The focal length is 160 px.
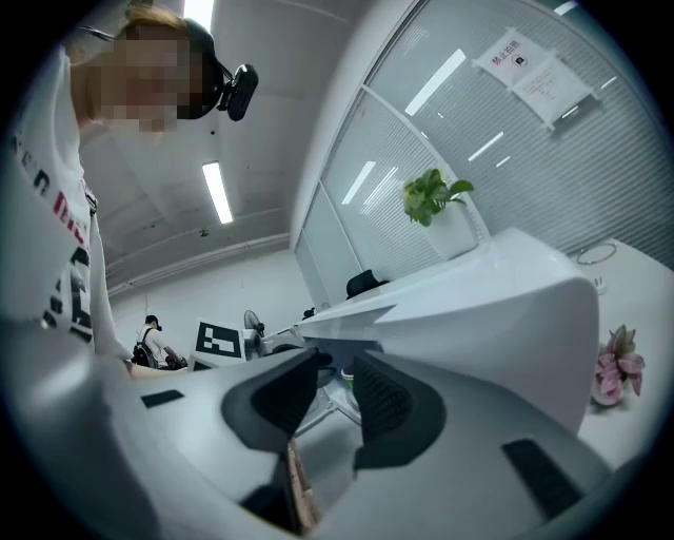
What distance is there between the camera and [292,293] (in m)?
3.435

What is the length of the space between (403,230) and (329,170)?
3.749 ft

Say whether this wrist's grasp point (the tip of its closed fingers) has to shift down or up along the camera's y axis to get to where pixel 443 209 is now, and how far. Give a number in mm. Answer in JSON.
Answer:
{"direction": "up", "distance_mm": 136}

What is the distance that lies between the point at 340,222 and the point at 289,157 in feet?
5.925

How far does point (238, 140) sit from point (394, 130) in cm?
236.9

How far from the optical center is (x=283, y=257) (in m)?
3.624

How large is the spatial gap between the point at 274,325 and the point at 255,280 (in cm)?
109.5

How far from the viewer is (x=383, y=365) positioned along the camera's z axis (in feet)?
0.264

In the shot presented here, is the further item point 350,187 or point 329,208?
point 329,208

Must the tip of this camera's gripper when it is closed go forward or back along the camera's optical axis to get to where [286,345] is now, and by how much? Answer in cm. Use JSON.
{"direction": "forward", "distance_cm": 12.5}

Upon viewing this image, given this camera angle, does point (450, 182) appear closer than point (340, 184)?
Yes

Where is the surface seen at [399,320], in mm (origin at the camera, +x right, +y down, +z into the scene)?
(29, 24, 75)

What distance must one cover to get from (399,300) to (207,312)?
4.059 meters

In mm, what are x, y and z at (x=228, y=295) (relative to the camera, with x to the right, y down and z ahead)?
(-2476, 525, 3041)

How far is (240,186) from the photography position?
253.8 cm

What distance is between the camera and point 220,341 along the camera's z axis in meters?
0.149

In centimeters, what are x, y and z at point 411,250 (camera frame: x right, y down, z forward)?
(49.2, -15.0, 104.7)

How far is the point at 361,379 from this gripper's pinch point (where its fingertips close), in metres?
0.031

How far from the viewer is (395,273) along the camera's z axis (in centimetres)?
123.2

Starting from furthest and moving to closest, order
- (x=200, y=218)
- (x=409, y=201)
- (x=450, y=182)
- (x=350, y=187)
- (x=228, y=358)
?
1. (x=200, y=218)
2. (x=350, y=187)
3. (x=450, y=182)
4. (x=409, y=201)
5. (x=228, y=358)

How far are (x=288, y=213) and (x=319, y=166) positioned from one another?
1.714 m

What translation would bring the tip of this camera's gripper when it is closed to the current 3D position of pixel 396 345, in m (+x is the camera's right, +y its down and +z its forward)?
(0.038, -0.013, -0.026)

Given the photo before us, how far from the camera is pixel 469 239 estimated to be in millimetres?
179

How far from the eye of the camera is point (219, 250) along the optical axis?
294.2cm

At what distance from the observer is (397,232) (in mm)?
1101

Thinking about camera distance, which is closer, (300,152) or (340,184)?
(340,184)

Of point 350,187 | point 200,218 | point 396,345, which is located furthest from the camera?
point 200,218
